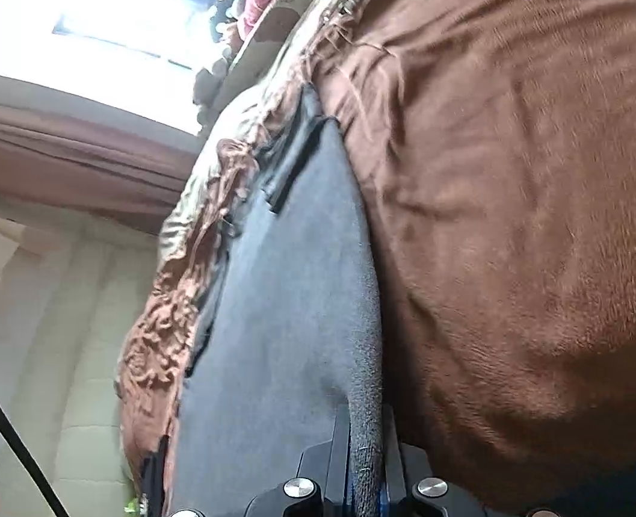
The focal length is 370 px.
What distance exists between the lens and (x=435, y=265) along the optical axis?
170mm

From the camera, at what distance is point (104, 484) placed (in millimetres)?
983

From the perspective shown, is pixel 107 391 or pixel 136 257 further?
pixel 136 257

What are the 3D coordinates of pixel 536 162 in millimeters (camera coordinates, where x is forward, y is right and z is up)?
(140, 90, 44)

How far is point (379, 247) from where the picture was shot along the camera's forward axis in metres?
0.206

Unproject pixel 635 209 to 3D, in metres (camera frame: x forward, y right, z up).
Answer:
(0.090, 0.098, 0.020)

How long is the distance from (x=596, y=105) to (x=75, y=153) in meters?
2.149

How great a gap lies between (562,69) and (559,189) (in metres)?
0.069

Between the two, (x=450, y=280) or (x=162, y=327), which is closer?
(x=450, y=280)

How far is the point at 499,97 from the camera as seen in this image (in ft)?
0.563

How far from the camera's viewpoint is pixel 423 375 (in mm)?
149

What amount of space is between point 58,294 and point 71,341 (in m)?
0.292

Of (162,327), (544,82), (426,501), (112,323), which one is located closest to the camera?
(426,501)

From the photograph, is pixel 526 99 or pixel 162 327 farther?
pixel 162 327

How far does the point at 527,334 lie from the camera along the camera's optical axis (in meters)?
0.114

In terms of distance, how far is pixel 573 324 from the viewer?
0.323 ft

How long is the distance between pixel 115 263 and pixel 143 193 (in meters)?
0.387

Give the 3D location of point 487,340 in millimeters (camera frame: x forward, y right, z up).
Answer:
(130, 62, -29)

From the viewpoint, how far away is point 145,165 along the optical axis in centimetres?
179.4

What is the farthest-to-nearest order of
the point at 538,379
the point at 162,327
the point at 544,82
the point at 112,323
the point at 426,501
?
the point at 112,323
the point at 162,327
the point at 544,82
the point at 538,379
the point at 426,501

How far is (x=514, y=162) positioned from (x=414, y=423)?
0.123m

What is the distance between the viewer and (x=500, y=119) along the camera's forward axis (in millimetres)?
168

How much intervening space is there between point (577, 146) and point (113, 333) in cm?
175.2
